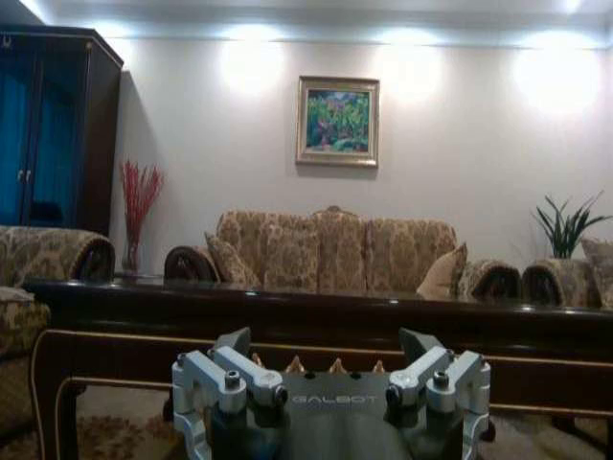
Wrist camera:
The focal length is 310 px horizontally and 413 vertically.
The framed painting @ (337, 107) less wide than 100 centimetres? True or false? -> True
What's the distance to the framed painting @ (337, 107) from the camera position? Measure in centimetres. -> Roughly 300 centimetres
